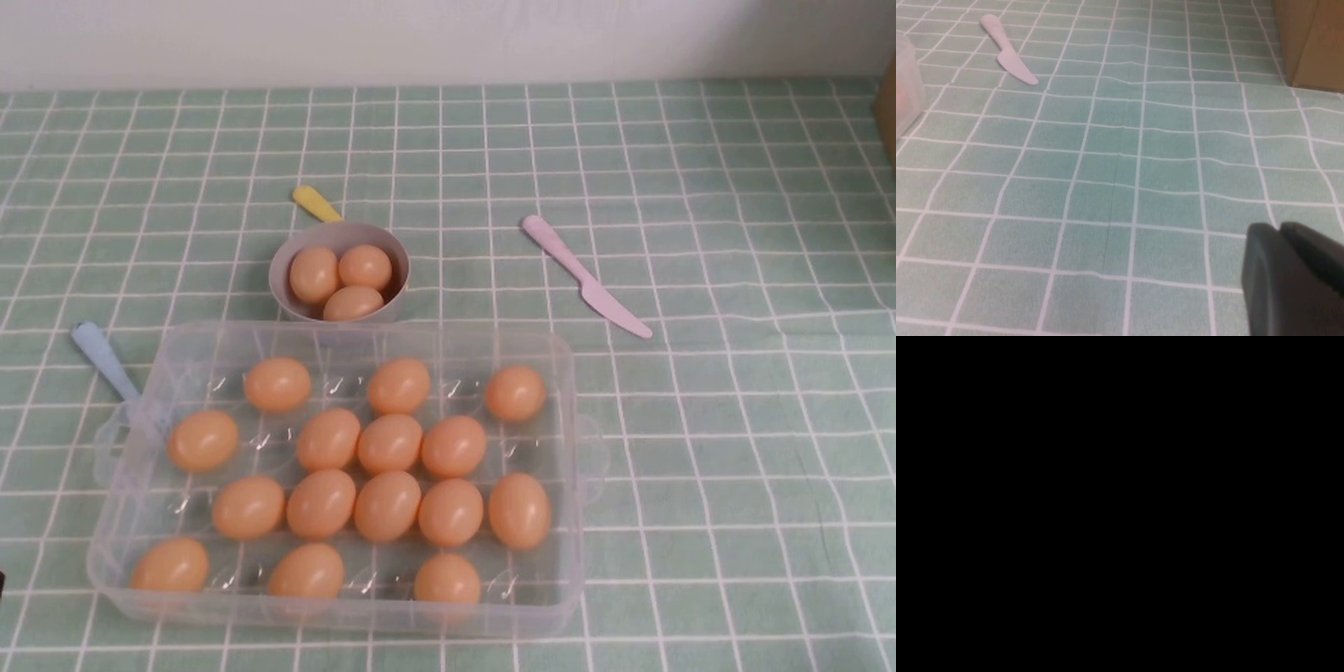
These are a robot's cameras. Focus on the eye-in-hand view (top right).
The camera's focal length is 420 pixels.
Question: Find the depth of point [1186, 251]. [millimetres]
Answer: 273

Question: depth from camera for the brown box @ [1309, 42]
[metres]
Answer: 0.395

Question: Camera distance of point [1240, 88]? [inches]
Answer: 16.8

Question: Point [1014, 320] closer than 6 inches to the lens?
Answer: No.

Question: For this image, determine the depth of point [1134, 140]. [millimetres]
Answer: 361

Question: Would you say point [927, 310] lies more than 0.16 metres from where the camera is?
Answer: Yes.

